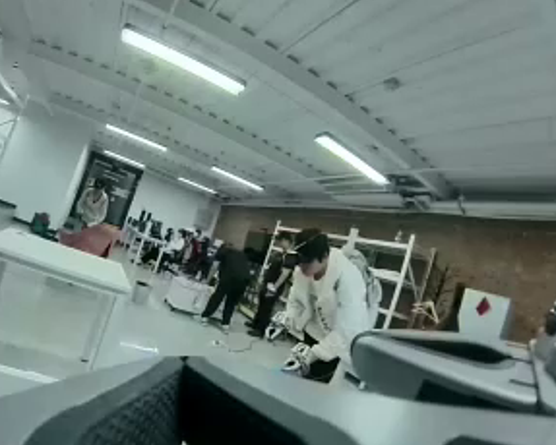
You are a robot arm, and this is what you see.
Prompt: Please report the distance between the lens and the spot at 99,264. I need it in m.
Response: 1.60

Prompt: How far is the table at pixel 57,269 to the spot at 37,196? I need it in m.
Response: 5.02

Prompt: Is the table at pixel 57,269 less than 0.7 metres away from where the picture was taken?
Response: no

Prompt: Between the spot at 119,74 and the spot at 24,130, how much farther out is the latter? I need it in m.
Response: 0.80

